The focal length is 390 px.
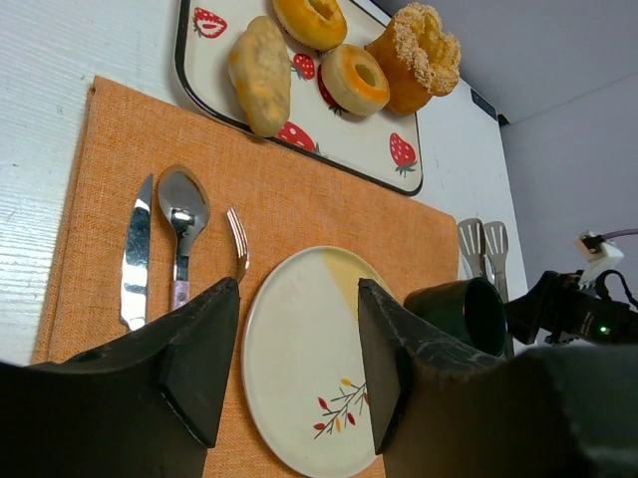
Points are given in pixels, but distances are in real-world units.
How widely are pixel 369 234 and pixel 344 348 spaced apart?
0.133 m

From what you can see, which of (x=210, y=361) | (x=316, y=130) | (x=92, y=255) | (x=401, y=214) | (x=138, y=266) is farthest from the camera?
(x=401, y=214)

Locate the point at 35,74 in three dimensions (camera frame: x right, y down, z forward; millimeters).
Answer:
(-188, -115, 263)

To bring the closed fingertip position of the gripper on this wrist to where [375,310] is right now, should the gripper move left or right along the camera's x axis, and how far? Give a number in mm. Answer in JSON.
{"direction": "right", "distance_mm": 23}

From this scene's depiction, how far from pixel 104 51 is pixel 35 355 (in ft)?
0.741

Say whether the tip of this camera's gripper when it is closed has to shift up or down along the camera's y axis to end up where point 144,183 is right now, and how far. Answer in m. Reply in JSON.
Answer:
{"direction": "up", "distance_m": 0.060}

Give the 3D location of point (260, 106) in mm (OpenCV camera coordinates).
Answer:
(-44, -119, 339)

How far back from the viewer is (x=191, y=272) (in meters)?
0.298

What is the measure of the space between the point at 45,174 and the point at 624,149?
2.930 ft

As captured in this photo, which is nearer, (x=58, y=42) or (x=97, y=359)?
(x=97, y=359)

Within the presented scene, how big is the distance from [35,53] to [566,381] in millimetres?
346

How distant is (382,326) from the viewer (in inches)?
3.75

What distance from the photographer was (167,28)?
1.118 feet

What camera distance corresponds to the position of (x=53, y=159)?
0.847 feet

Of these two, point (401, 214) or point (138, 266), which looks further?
point (401, 214)

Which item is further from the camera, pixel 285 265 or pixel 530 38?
pixel 530 38

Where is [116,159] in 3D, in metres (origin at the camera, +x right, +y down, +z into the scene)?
(-0.137, -0.058, 0.273)

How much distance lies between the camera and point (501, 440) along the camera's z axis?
0.140ft

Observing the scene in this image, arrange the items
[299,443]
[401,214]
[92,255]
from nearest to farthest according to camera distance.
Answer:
[92,255]
[299,443]
[401,214]

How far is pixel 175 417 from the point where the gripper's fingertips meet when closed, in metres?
0.075

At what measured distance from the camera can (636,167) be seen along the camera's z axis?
0.696 metres

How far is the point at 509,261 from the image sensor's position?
71.8cm

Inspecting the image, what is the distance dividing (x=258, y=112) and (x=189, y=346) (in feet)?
0.940

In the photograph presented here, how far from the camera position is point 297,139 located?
417mm

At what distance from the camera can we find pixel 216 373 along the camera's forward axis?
11.4 centimetres

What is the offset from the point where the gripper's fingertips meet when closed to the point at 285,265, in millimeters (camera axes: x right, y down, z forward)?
(-18, 4, 203)

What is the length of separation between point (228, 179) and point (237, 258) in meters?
0.069
